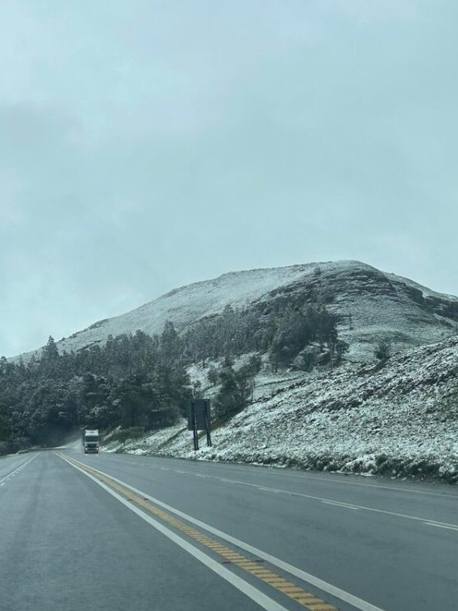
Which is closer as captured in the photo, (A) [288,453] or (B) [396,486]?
(B) [396,486]

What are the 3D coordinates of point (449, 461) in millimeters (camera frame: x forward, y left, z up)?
(26820, -7986, -5639)

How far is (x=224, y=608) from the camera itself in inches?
288

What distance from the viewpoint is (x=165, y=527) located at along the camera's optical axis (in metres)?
14.0

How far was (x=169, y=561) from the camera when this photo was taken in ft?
33.5

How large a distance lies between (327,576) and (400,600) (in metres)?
1.58

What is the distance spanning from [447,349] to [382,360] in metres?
11.0

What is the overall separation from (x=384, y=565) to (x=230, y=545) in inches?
114

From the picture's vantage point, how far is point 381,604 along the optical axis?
7.35 meters

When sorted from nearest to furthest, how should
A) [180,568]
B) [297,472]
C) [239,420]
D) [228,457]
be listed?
[180,568] → [297,472] → [228,457] → [239,420]

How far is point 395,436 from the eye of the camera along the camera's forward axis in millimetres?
38295

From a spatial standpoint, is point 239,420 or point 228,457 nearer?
point 228,457

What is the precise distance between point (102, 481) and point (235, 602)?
22.1m

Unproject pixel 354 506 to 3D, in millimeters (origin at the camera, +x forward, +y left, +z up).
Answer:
(17372, -2952, -4732)

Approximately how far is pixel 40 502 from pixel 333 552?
11.8 meters

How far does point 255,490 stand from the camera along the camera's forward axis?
2351cm

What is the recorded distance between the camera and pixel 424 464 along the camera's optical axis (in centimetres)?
2792

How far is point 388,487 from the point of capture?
77.9 ft

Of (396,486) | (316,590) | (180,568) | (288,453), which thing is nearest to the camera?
(316,590)

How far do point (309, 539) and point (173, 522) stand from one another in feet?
12.0

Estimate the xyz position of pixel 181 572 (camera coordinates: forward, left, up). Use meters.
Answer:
(9.33, 0.59, -3.38)

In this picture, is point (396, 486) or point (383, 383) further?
point (383, 383)

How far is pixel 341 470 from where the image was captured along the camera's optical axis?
3430 centimetres
